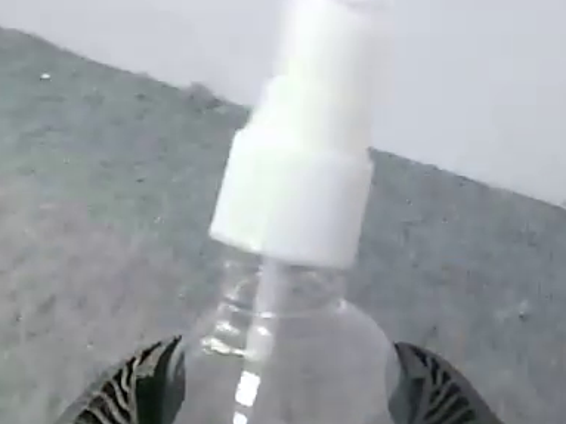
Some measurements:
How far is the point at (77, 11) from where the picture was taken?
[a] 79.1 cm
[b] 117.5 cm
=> a
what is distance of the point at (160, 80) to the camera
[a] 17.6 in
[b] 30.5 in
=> b
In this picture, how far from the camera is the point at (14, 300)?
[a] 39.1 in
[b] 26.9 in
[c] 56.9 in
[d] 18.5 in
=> d
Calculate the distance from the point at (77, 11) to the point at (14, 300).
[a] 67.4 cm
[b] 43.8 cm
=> b
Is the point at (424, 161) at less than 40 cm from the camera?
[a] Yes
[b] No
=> b
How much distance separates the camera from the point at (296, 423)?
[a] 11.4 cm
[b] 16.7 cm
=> a
